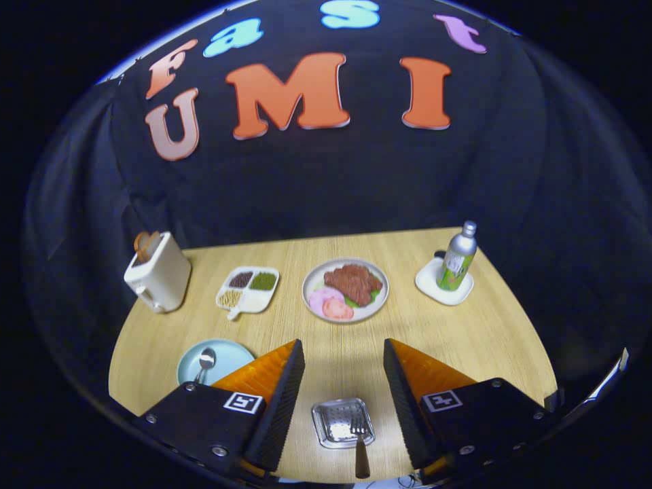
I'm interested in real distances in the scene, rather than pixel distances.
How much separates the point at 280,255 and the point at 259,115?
51.1 cm

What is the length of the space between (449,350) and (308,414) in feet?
0.971

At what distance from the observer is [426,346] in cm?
35.4

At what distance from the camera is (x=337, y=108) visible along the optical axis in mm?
513

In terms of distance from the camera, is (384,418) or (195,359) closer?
(384,418)

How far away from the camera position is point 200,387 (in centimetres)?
6.2

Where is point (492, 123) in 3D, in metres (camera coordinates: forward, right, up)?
(0.450, 0.509, 0.453)

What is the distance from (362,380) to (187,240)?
105.2 cm

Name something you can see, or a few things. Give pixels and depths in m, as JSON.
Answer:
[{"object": "pale blue plate", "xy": [223, 356], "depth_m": 0.377}]

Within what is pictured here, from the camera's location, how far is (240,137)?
0.595 m

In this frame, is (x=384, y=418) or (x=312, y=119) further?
(x=312, y=119)

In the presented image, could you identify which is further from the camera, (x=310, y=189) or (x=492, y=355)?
(x=310, y=189)

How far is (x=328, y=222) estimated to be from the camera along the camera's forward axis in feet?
2.577

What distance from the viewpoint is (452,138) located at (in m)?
0.523

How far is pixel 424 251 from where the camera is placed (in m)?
0.609

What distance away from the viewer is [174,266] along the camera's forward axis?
21.71 inches

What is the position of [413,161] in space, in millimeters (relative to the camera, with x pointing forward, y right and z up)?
(596, 259, 294)

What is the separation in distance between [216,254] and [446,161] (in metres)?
0.862
